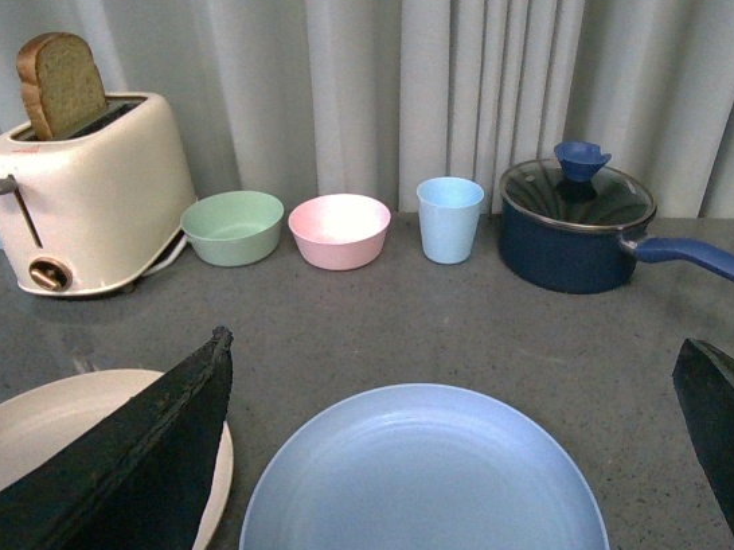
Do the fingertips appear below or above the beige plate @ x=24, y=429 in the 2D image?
above
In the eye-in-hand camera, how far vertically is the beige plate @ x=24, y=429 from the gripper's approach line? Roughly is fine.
down by 0.26 m
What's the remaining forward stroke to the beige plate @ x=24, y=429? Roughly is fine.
0.19 m
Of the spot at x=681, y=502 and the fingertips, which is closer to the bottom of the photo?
the spot at x=681, y=502
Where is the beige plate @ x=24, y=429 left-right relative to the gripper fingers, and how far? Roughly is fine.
left by 0.29 m
